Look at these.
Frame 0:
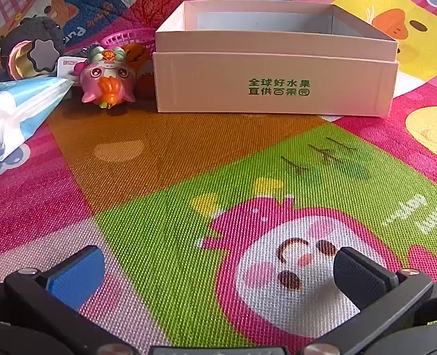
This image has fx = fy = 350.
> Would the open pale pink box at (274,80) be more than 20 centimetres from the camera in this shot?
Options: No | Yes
Yes
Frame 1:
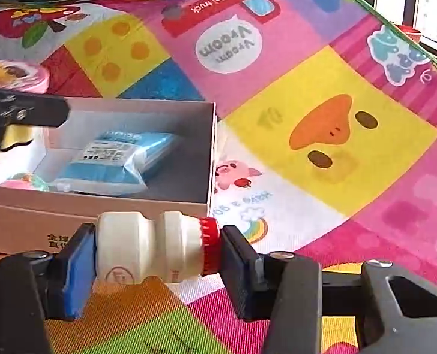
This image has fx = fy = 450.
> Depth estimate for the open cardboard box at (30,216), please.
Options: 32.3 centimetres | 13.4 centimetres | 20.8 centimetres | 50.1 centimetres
32.3 centimetres
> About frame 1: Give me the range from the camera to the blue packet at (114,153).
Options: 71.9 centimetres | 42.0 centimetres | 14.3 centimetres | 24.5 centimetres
42.0 centimetres
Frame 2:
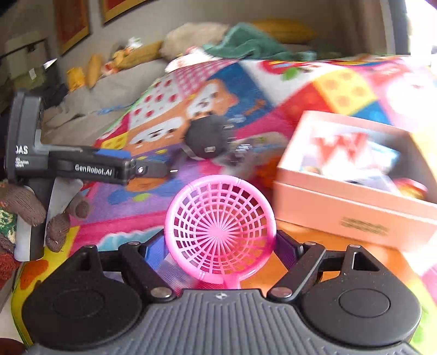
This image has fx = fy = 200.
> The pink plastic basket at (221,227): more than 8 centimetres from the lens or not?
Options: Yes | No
Yes
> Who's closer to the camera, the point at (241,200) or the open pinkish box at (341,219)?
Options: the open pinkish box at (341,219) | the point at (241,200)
the point at (241,200)
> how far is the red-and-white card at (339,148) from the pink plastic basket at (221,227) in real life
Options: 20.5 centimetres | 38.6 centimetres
20.5 centimetres
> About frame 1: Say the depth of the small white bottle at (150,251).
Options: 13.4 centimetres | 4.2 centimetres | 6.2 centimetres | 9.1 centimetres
13.4 centimetres
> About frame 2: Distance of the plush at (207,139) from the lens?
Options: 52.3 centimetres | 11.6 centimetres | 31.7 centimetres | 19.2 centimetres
31.7 centimetres
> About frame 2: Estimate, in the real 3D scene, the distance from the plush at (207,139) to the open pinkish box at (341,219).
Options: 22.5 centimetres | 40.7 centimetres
22.5 centimetres
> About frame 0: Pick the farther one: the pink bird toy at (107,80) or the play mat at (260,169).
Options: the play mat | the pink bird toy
the pink bird toy
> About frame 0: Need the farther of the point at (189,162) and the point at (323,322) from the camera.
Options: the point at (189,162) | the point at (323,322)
the point at (189,162)
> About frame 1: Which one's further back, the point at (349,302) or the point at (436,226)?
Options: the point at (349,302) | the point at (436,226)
the point at (436,226)
